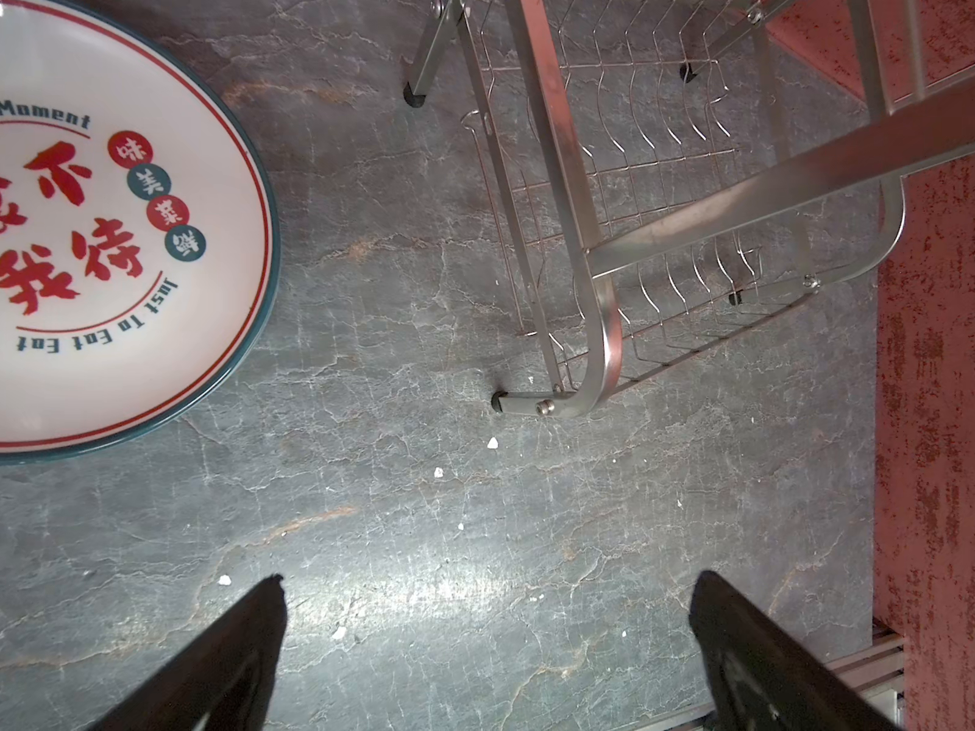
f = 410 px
Measured left/right from the fingertips, the dish rack at (641, 191) sits 151 mm right.
The side of the gripper that the lettered plate at (93, 229) is on is the left.
Ignoring sideways offset, the lettered plate at (93, 229) is ahead of the fingertips along the tool axis by 150 mm.
The distance from the camera to the dish rack at (641, 191) comes out to 407 mm.
Measured in the wrist cam image, the lettered plate at (93, 229)'s vertical distance from the end effector's aim line is 51 mm up.
